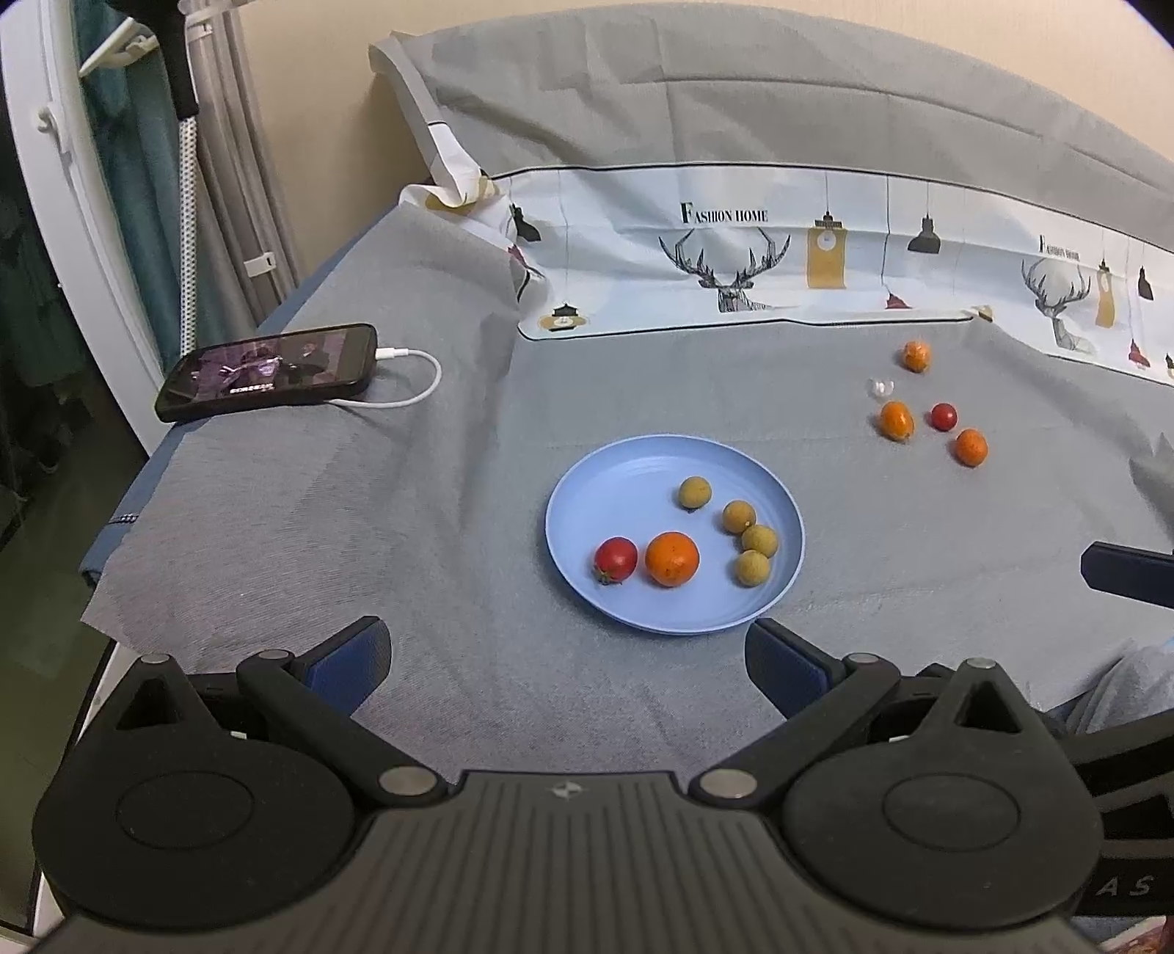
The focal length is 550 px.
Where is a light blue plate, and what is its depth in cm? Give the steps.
Position in the image: (588, 478)
Edge pixels: (544, 535), (804, 535)
Size in the image = 804 − 544 = 260 px
Actual size ≈ 20.3 cm
Depth = focal length × actual size / size in the image = 550 × 20.3 / 260 = 42.9 cm
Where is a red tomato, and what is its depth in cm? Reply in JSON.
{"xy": [943, 417], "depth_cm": 49.9}
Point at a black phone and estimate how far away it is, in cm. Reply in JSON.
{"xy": [268, 373], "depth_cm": 32.5}
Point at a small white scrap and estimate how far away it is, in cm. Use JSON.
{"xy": [879, 386], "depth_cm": 55.5}
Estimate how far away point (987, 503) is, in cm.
42.8
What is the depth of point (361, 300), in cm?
41.6
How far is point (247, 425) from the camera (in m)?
0.301
